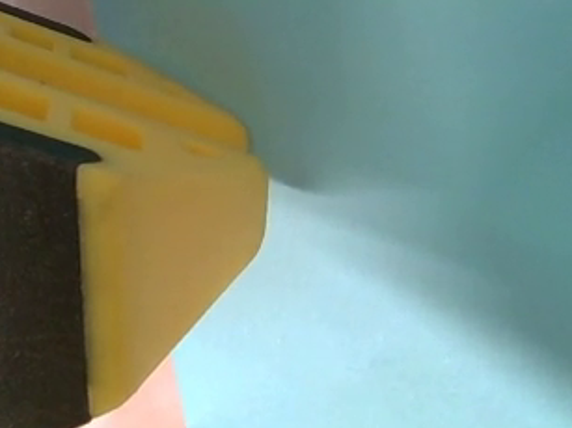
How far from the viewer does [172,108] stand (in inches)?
4.60

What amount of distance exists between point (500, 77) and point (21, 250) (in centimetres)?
6.8

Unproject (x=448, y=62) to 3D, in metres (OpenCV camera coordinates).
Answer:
(0.023, -0.022, 0.109)

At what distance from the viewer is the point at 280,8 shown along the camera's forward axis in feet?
0.400

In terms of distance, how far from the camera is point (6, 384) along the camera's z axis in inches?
3.39

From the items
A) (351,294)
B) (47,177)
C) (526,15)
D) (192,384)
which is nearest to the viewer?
(47,177)

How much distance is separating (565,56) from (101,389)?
7.4 cm

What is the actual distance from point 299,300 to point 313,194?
2.0 centimetres

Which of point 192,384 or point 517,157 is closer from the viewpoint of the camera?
point 517,157

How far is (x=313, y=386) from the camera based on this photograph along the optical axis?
0.446ft

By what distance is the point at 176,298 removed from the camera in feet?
0.323

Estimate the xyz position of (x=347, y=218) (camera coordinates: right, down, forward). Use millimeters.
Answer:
(10, 1, 124)

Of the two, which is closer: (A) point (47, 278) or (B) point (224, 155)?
(A) point (47, 278)

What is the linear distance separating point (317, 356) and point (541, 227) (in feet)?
0.151

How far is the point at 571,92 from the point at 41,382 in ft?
0.253

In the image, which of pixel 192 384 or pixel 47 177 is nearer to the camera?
pixel 47 177

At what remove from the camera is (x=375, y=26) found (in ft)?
0.372

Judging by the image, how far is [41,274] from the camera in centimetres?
8.2

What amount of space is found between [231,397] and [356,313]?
0.121 feet

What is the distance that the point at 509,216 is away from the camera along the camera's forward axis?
0.109 meters

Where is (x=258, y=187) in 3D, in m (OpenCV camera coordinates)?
(-0.005, -0.004, 0.114)

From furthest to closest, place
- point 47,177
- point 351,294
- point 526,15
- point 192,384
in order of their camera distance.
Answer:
point 192,384 → point 351,294 → point 526,15 → point 47,177

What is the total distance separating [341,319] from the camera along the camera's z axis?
0.129 metres
